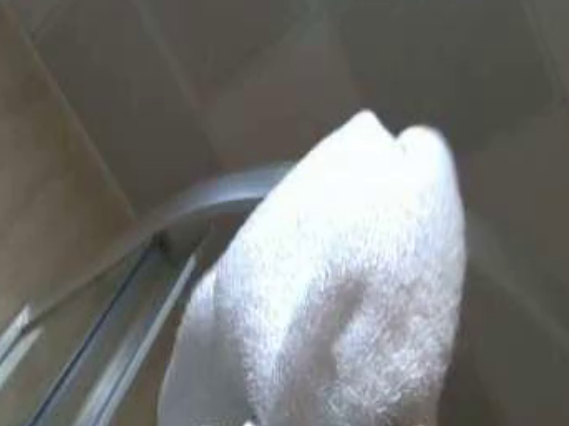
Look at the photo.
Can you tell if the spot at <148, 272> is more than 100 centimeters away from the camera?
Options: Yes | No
No

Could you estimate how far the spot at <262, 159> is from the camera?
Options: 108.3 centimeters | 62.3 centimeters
108.3 centimeters

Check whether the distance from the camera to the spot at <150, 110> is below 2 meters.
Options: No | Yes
Yes

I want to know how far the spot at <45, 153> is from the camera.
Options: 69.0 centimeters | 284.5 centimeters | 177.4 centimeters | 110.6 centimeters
110.6 centimeters

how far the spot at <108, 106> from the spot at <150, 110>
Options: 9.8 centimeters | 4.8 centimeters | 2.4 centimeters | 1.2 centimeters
9.8 centimeters

